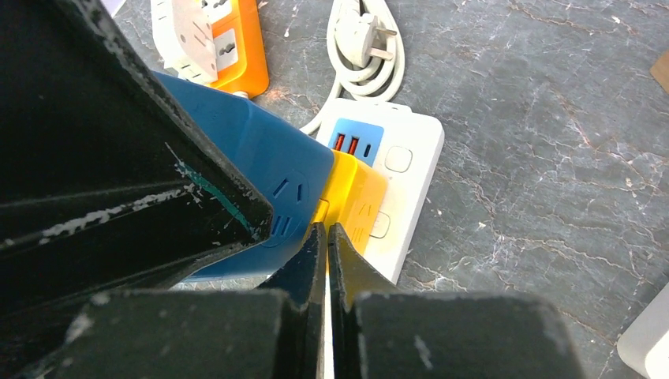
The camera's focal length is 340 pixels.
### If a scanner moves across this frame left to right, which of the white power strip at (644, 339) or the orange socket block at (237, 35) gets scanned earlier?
the orange socket block

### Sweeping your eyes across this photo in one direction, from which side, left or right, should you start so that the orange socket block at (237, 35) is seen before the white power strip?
left

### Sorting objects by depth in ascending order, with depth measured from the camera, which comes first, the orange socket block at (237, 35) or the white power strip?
the white power strip

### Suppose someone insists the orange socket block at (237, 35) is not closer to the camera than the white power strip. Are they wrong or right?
right

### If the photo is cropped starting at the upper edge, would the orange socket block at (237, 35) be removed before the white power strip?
yes

